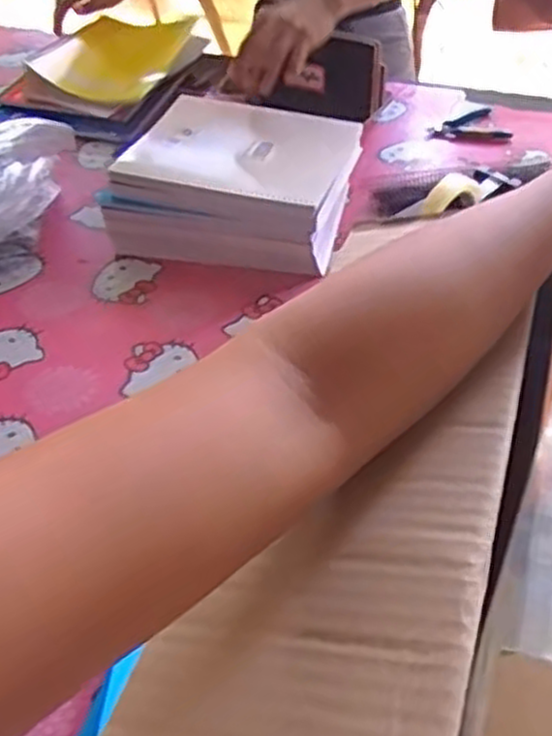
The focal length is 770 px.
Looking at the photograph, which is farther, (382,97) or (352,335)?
(382,97)

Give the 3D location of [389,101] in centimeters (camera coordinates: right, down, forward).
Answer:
(17.9, -41.9, 116.3)

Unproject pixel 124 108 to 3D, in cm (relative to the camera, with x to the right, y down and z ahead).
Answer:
(-22.1, -38.3, 112.7)

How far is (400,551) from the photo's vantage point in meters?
0.301

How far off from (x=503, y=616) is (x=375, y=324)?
0.118 metres

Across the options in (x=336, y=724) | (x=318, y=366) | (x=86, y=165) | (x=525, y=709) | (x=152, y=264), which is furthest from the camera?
(x=86, y=165)

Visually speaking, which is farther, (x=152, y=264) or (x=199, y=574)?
(x=152, y=264)

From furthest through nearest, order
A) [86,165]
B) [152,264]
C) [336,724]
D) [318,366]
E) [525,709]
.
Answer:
[86,165]
[152,264]
[318,366]
[336,724]
[525,709]

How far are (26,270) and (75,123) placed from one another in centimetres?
32.0

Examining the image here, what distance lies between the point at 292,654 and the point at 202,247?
0.676 m

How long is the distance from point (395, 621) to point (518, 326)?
0.525 feet

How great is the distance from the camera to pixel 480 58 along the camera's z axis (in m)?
1.692

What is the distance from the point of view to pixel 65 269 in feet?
2.966

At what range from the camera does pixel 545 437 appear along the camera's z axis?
327 millimetres

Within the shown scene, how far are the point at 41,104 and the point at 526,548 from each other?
3.466ft

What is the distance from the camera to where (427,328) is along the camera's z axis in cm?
31.9

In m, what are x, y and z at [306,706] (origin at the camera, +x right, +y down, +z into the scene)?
(0.011, 0.115, 0.272)

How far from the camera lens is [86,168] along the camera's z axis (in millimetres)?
1104

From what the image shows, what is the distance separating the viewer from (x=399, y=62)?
4.510 feet

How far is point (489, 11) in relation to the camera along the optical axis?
1595 millimetres

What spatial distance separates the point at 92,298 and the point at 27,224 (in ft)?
0.379

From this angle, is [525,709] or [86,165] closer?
[525,709]

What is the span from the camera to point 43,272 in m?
0.903
